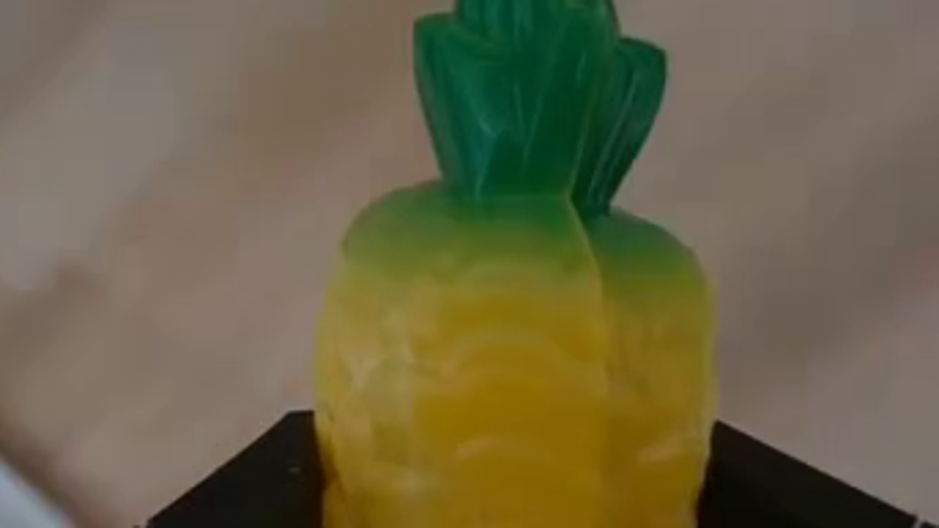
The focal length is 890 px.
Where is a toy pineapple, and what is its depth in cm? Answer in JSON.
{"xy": [513, 340], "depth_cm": 7.9}
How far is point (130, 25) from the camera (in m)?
0.144
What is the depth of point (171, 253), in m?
0.163
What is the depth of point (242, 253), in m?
0.164
